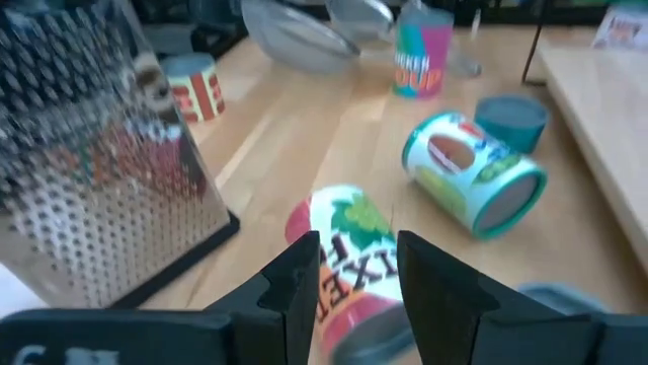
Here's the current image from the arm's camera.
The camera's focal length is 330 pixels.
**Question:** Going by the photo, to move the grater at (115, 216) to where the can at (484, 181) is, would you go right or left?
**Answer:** right

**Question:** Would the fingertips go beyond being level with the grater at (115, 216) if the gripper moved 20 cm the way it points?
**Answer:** yes

